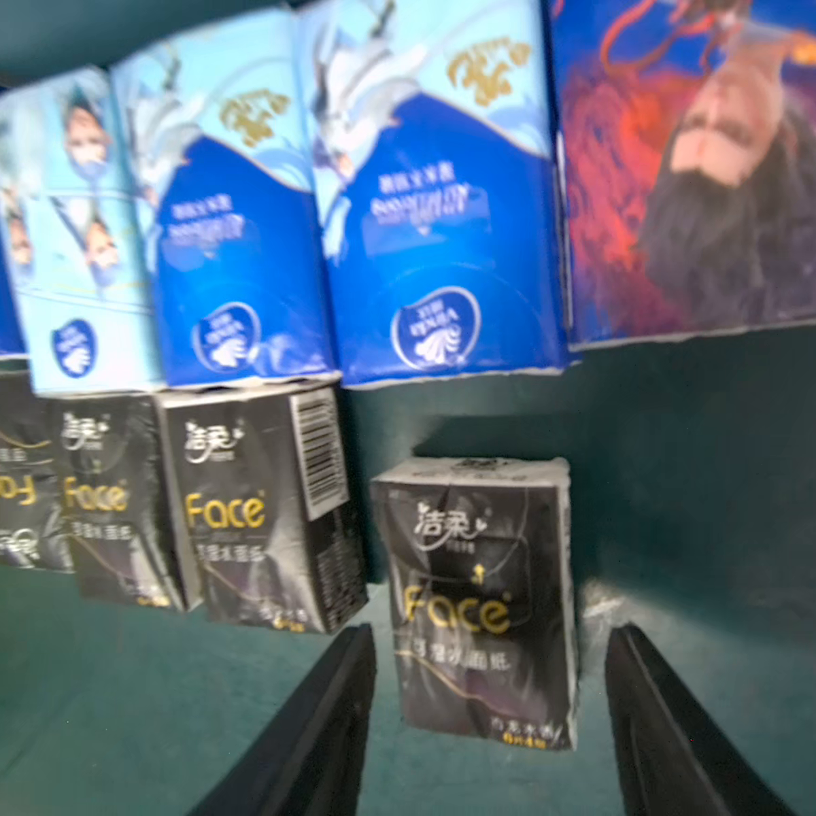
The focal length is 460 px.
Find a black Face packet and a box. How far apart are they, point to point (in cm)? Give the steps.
Black Face packet: pixel (472, 519), depth ~ 10.2 cm
Box: pixel (268, 534), depth ~ 11.7 cm
Offset in the image plane ~ 5.3 cm
Depth offset = 11.7 - 10.2 = 1.5 cm
Straight-line distance = sqrt(offset in the image plane**2 + depth offset**2) = sqrt(5.3**2 + 1.5**2) = 5.5 cm
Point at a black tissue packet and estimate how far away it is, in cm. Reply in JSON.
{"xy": [105, 429], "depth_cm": 12.9}
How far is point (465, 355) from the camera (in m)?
0.093
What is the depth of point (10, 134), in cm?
12.1
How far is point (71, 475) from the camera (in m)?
0.136
